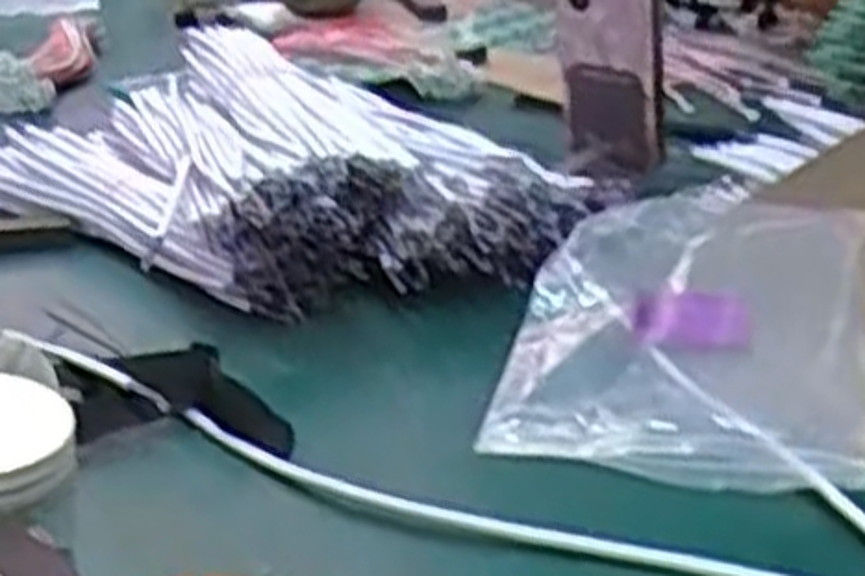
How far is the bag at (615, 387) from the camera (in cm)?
72.2
